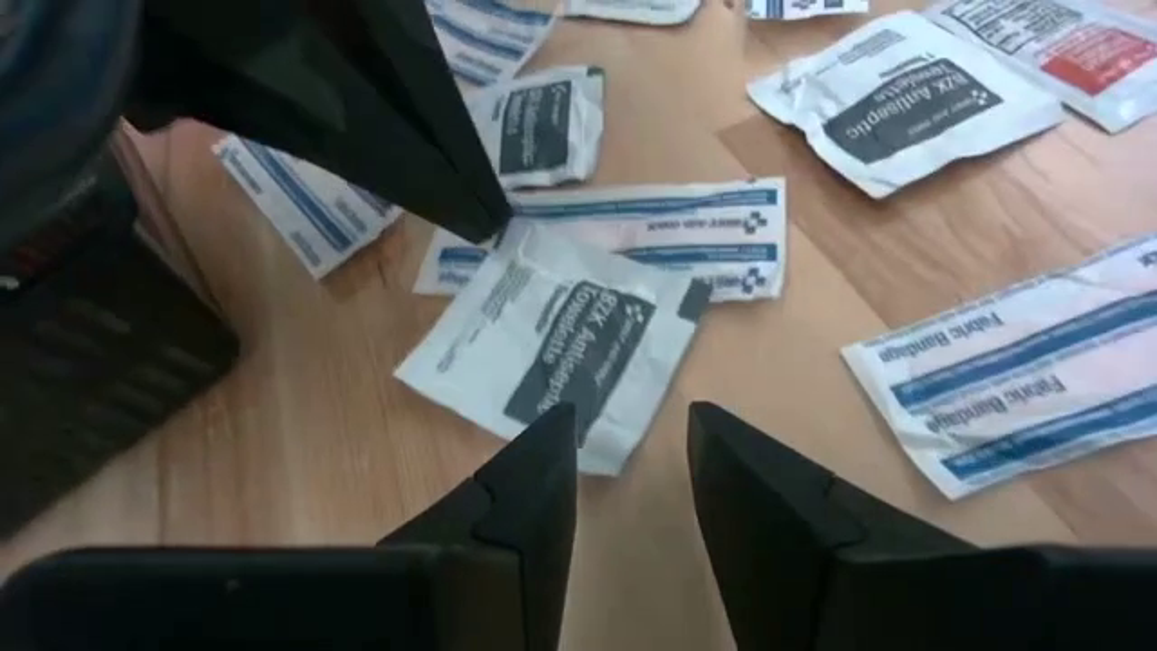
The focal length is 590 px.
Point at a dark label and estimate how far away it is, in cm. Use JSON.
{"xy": [933, 96], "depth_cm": 14.4}
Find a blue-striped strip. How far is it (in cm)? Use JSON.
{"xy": [1123, 415], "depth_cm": 10.2}
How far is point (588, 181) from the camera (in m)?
0.161
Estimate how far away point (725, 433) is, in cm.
9.0
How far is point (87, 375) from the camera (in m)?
0.126
